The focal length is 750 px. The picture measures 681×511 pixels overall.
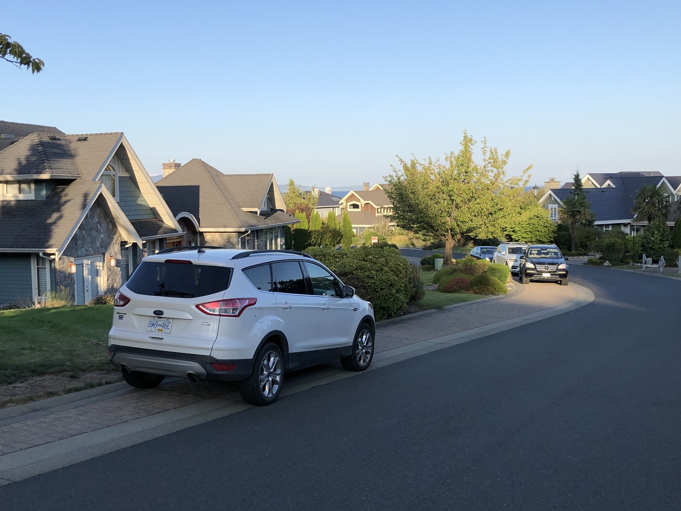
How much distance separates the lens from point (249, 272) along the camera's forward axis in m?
8.93

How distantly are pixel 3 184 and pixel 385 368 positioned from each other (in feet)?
57.7

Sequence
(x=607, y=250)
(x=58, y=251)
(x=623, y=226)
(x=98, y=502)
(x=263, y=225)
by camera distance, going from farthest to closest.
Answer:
(x=623, y=226), (x=607, y=250), (x=263, y=225), (x=58, y=251), (x=98, y=502)

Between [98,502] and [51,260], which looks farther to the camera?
[51,260]

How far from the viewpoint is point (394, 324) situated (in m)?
17.2

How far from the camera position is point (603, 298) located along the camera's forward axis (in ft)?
90.2

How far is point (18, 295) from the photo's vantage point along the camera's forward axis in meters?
22.7

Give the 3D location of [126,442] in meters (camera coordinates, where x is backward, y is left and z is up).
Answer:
(-7.07, 2.06, -1.79)

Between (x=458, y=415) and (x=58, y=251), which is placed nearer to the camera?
(x=458, y=415)

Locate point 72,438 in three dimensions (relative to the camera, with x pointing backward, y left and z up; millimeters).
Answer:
(-7079, 2594, -1773)

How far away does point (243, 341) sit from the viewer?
8.32m

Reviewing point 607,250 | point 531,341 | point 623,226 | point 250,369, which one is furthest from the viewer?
point 623,226

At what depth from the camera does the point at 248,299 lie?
851 cm

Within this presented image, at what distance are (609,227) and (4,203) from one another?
2352 inches

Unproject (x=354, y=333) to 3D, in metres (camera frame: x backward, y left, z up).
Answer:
(-11.03, -0.20, -1.14)

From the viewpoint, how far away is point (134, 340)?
27.7 ft

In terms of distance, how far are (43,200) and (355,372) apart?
16623mm

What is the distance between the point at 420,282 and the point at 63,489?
52.9 ft

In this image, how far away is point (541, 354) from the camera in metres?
13.4

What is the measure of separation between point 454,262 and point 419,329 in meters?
19.4

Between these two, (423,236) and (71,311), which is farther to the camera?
(423,236)

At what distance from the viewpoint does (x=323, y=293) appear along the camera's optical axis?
410 inches

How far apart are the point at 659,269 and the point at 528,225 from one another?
13890 mm
